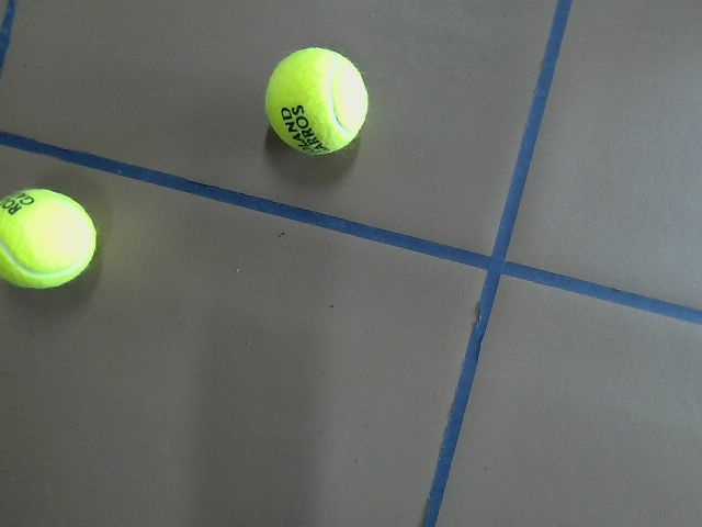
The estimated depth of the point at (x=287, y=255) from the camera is 38 cm.
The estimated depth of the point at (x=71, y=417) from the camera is 38 cm.
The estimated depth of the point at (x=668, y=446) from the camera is 37 cm.
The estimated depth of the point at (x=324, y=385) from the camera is 38 cm.
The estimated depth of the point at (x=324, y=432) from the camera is 37 cm.
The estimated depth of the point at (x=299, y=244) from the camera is 38 cm.
